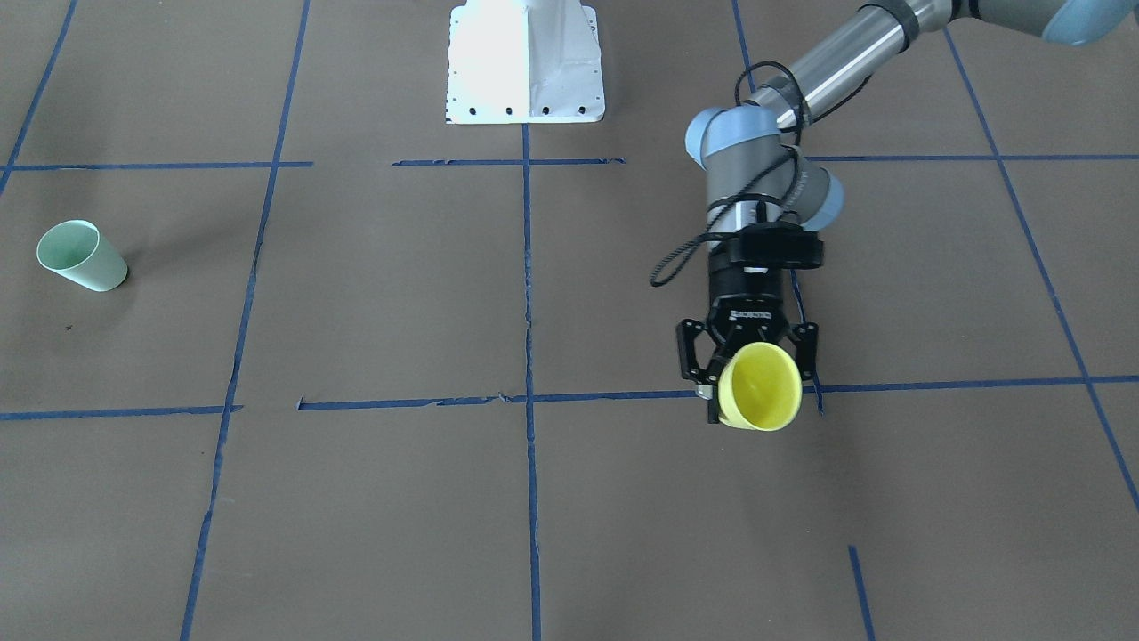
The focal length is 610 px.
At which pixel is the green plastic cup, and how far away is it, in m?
(77, 250), 0.843 m
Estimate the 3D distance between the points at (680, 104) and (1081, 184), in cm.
68.2
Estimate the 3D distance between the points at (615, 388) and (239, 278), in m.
0.564
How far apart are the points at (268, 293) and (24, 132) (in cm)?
51.0
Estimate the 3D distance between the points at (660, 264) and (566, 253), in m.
0.144
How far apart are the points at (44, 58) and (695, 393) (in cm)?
120.5
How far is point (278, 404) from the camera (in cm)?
81.6
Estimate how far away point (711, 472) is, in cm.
80.8
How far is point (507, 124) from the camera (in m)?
1.023
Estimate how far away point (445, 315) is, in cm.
88.1
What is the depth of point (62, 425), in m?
0.795
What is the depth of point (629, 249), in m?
0.935
